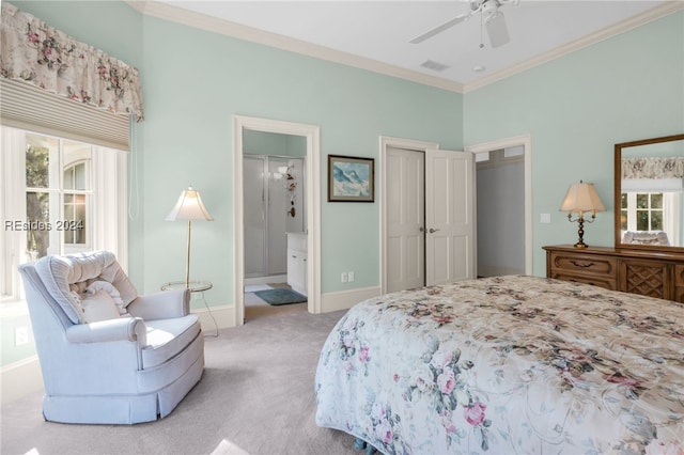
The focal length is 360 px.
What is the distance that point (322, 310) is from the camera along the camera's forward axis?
4.05 metres

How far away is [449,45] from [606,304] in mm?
3185

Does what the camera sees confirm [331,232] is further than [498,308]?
Yes

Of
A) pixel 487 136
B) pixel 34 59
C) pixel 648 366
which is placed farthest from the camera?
pixel 487 136

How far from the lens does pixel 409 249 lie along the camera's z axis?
4.80 metres

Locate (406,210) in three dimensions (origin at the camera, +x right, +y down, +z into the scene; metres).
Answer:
(0.86, -0.22, 4.77)

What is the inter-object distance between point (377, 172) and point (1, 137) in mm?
3360

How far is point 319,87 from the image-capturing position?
13.2ft

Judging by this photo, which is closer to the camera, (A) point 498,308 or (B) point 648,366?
(B) point 648,366

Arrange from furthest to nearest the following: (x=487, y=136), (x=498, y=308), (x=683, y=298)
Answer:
1. (x=487, y=136)
2. (x=683, y=298)
3. (x=498, y=308)

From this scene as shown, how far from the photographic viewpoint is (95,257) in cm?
227

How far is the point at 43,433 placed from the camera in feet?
5.95

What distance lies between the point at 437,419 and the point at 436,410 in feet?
0.09

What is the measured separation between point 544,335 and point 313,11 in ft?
10.5

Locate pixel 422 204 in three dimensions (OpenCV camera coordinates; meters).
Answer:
(1.10, -0.31, 4.91)

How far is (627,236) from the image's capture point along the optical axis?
3.36 m

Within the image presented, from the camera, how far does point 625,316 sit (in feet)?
4.88

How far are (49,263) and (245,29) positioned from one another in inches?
109

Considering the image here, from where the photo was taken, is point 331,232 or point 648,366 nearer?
point 648,366

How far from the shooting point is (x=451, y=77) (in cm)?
478

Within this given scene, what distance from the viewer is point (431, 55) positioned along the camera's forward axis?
13.4 ft

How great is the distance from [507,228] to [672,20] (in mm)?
3537

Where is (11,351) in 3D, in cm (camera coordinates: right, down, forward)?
(-201, 76, 219)
